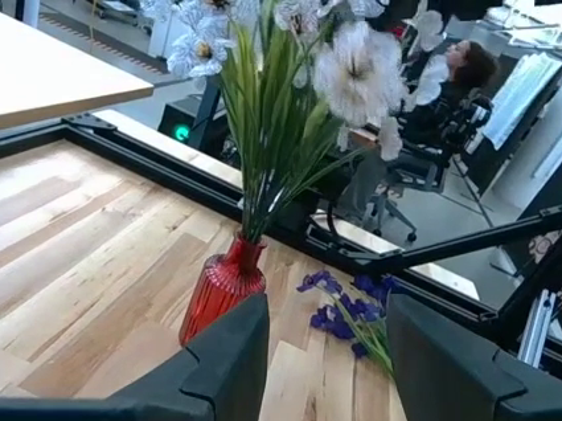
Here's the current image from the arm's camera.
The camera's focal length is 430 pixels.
The red ribbed vase at pixel [221, 294] sits 237 mm from the gripper's fingertips.
